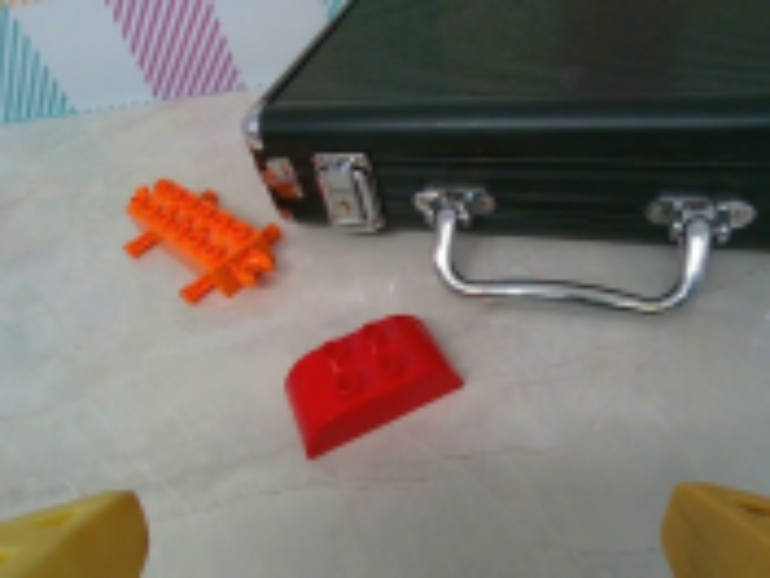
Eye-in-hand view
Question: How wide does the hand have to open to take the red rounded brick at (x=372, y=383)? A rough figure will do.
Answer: I'd put it at 4 cm.

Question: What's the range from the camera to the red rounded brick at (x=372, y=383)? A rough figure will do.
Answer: It's roughly 19 cm from the lens.

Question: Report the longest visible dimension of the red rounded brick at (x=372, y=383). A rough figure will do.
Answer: around 6 cm

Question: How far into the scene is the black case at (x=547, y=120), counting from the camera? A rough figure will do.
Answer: Around 19 cm.

